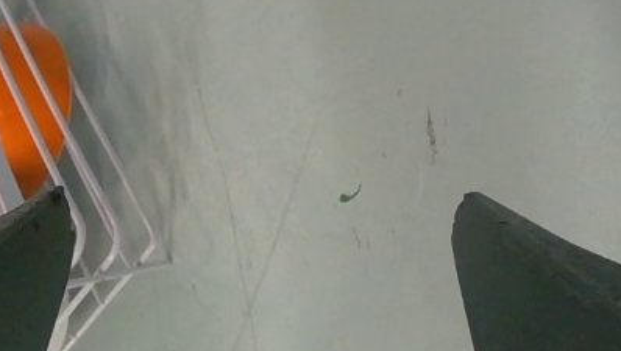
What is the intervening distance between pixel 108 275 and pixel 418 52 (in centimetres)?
18.6

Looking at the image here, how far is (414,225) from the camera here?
28.8 cm

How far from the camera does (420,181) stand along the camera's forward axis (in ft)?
0.945

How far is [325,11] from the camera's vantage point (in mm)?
323

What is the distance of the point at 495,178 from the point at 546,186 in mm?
20

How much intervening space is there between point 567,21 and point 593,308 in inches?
7.72

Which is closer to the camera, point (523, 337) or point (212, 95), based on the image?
point (523, 337)

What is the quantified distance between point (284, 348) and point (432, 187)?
4.07 inches

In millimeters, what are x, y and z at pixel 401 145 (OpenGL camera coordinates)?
(39, 13, -294)

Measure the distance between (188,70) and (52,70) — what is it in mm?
82

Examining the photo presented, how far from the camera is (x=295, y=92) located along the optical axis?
32.8 cm

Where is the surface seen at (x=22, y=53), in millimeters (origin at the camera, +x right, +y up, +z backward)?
(-167, 70, -376)

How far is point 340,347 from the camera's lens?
0.302 m

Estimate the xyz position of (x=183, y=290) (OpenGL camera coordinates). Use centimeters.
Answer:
(-6.8, -6.1, -35.7)

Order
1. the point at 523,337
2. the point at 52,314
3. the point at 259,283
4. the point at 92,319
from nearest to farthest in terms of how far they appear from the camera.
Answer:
the point at 523,337
the point at 52,314
the point at 259,283
the point at 92,319

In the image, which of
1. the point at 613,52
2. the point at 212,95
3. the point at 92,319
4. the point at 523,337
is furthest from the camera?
the point at 92,319

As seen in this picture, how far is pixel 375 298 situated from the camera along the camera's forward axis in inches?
11.61

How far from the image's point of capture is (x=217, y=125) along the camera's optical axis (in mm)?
354

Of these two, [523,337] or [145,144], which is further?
[145,144]

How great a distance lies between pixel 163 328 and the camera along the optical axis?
1.188ft

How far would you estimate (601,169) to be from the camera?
25.0 cm

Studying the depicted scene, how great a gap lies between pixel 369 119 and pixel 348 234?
52 millimetres

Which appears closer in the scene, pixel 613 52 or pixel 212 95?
pixel 613 52
